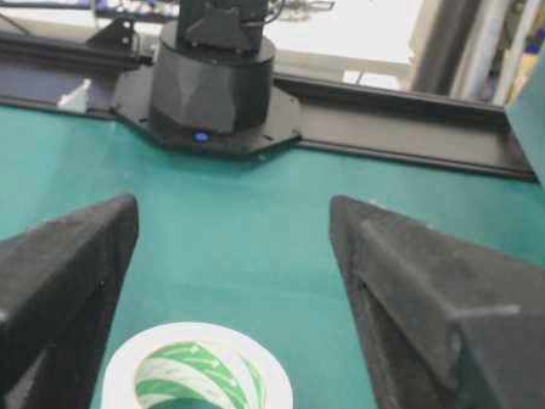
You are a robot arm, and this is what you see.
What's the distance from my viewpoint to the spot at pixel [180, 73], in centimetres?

77.8 centimetres

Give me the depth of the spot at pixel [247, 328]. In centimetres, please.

58.1 centimetres

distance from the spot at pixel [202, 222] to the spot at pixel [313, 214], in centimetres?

10.7 centimetres

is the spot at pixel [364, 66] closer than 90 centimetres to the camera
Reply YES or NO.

NO

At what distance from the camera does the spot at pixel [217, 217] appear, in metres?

0.700 metres

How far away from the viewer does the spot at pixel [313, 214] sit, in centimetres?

73.1 centimetres

